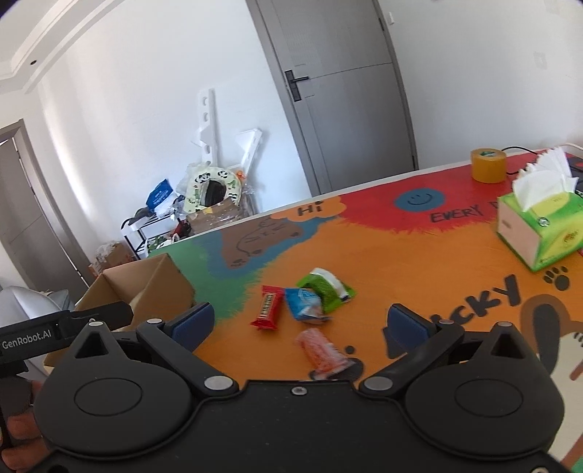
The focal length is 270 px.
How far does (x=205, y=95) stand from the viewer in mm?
1610

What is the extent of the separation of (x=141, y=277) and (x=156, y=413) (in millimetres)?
375

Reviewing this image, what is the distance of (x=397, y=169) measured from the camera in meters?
1.92

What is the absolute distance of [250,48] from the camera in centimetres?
147.2

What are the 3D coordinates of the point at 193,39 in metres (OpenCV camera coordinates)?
(-0.743, -1.394, 1.402)

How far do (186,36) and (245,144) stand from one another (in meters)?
0.96

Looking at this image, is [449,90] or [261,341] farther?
[449,90]

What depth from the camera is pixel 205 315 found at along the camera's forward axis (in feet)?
0.39

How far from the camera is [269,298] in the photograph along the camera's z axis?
326mm

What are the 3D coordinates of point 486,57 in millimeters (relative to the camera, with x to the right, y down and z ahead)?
(677, -666, 641)

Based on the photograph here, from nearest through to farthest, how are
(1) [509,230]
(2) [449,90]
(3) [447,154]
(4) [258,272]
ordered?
1. (1) [509,230]
2. (4) [258,272]
3. (2) [449,90]
4. (3) [447,154]

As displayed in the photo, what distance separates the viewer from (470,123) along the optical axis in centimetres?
96.6

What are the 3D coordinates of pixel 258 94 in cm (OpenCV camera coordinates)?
(-28.0, -98.6, 164.6)

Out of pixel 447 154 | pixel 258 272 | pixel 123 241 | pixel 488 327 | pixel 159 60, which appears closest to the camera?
pixel 488 327

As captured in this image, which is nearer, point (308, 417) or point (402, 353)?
point (308, 417)

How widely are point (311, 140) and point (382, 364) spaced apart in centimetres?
178.9

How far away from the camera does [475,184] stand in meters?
0.43

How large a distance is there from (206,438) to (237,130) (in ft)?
6.42

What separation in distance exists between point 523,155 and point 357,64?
1.46 metres

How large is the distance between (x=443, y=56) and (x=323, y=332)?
132.3 cm

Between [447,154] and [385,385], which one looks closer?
[385,385]

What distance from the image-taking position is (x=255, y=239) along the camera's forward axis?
51.2 centimetres

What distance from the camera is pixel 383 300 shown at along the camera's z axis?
29.1 centimetres
